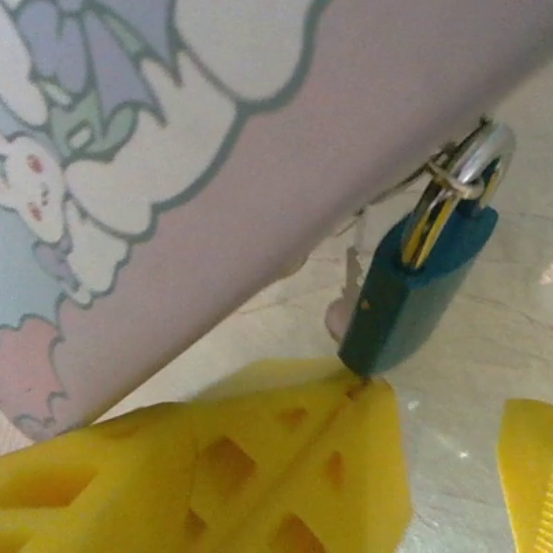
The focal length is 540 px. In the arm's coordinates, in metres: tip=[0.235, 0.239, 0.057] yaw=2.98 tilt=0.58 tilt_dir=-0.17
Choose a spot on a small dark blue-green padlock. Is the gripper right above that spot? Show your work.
Small dark blue-green padlock: at (422, 259)
Spot straight below the gripper: (450, 299)
Offset right in the picture ≈ 0.012 m, after correcting for the viewing angle (in raw pixels, the point is left of the landing spot)
Offset up in the picture ≈ 0.036 m
Picture right, in the arm's axes = (cos(yaw), sin(yaw)) = (cos(2.98), sin(2.98)) = (-0.987, 0.161)
Picture up, in the arm's axes = (-sin(yaw), cos(yaw)) = (-0.161, -0.987)
Move = offset right · picture right + offset up · picture up = 0.012 · (-0.987, 0.161) + 0.036 · (-0.161, -0.987) = (-0.018, -0.034) m
New position = tip + move = (0.235, 0.239) + (-0.018, -0.034) = (0.217, 0.205) m
Length of the move = √((-0.018)² + (-0.034)²) = 0.038 m
Lined up (within 0.02 m)? 0.038 ≥ 0.02, so no
